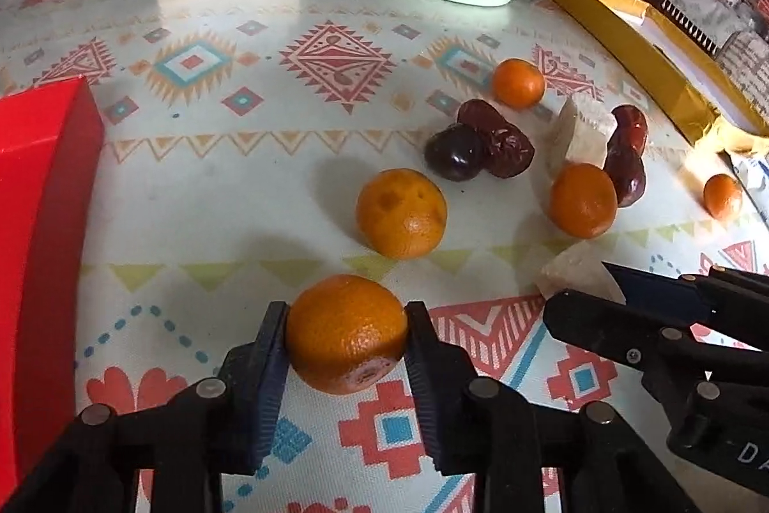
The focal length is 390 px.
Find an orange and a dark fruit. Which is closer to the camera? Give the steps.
Orange: at (347, 326), depth ~ 9.8 cm
Dark fruit: at (453, 153), depth ~ 16.1 cm
Comparison: 9.8 < 16.1
Answer: orange
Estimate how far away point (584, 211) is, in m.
0.148
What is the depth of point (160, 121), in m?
0.183
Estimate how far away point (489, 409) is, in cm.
6.8
